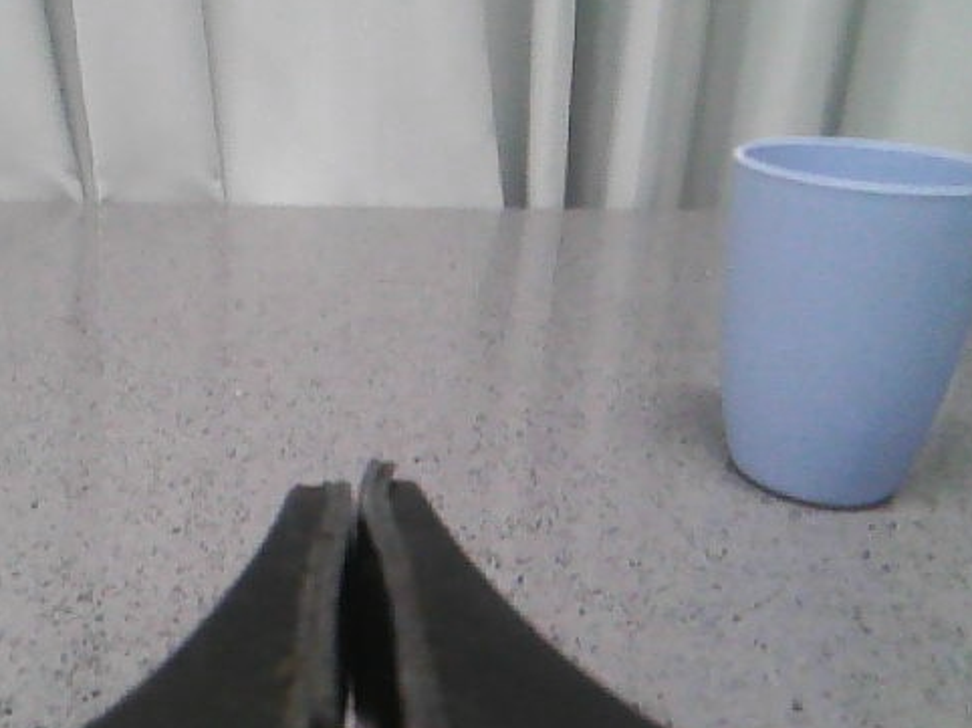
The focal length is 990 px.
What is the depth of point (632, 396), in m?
0.397
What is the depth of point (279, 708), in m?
0.070
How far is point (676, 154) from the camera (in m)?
0.714
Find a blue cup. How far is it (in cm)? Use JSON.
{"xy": [860, 240], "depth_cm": 27.8}
